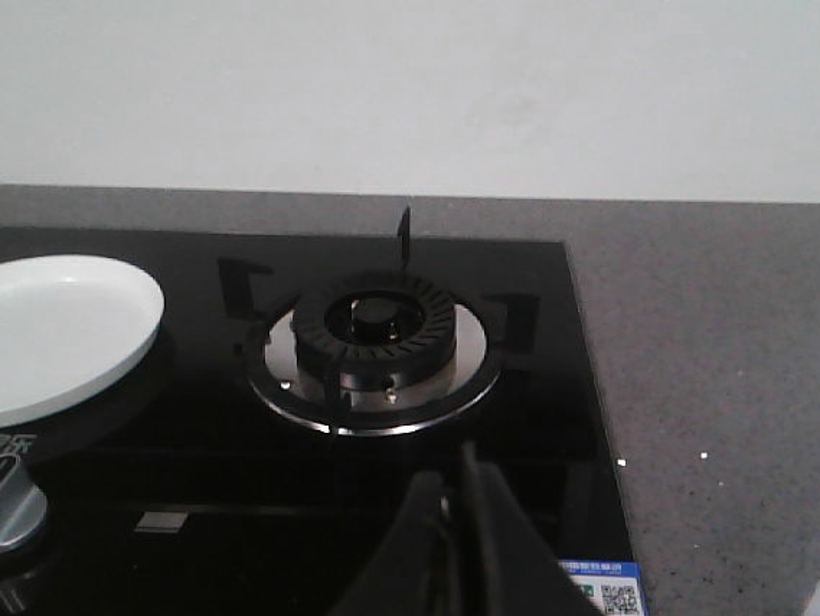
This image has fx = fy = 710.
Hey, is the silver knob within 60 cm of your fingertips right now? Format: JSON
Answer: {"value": true}
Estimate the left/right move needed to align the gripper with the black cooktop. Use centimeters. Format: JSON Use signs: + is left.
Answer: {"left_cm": 12.5}
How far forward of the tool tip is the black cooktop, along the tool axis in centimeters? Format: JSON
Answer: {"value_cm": 21.6}
